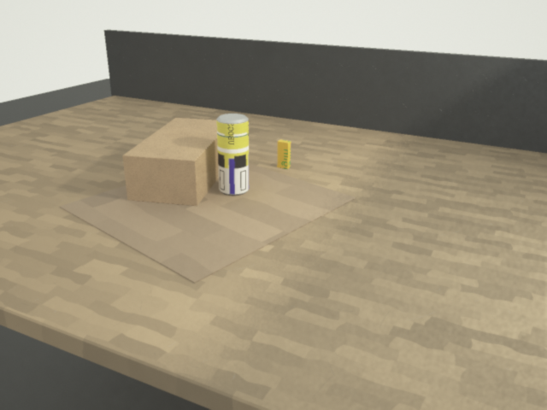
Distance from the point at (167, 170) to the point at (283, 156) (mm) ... 268 millimetres
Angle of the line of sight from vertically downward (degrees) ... 66 deg
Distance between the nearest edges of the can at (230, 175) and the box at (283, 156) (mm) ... 123 millimetres
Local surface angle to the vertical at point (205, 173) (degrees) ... 0 deg
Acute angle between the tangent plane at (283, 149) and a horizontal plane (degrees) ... 90 deg
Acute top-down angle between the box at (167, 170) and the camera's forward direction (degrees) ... 10 deg
